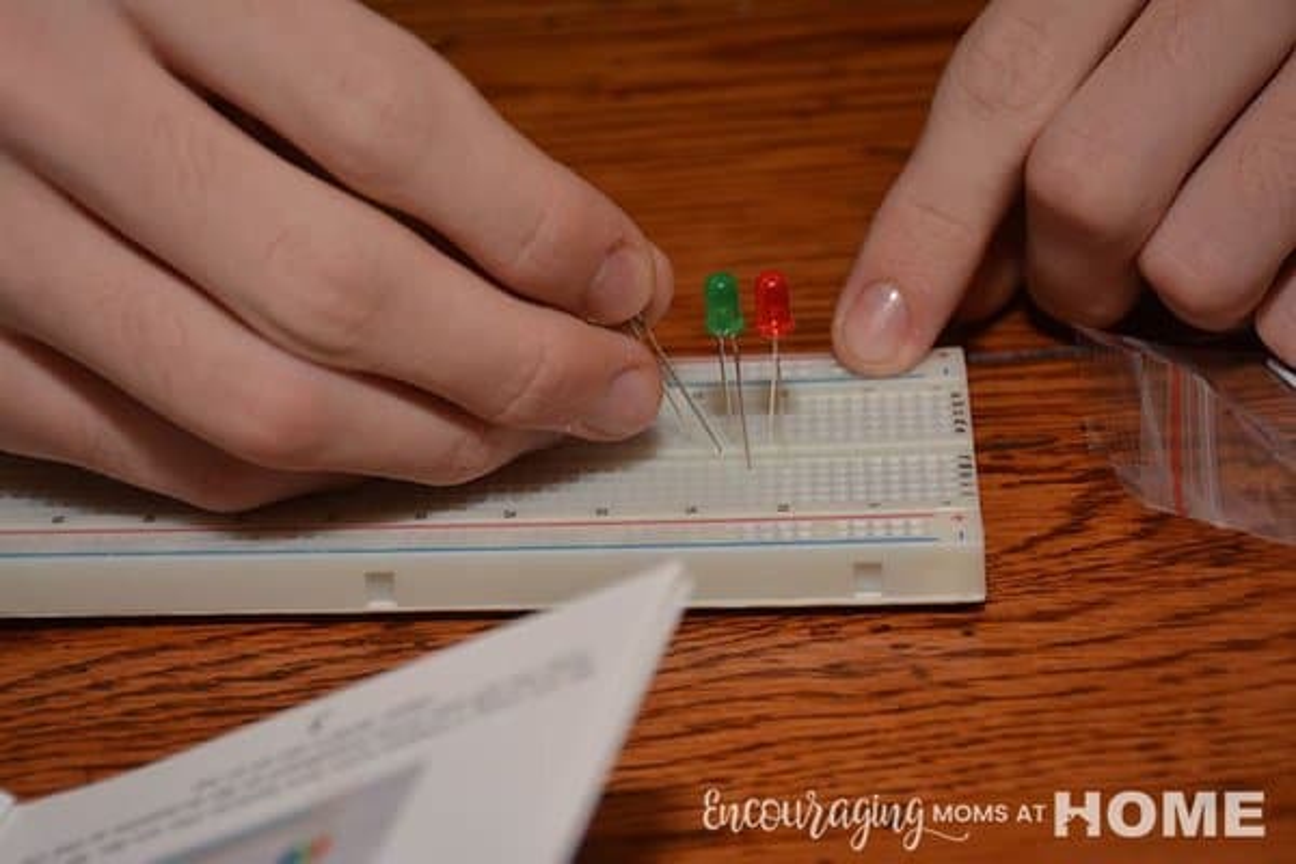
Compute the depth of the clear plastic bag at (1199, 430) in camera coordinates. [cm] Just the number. 37.2
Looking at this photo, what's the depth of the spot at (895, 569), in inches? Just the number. 13.8
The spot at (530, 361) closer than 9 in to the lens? nope
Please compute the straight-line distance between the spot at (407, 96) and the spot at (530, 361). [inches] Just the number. 1.6
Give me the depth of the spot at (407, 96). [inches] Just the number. 12.7
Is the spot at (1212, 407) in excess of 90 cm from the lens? nope
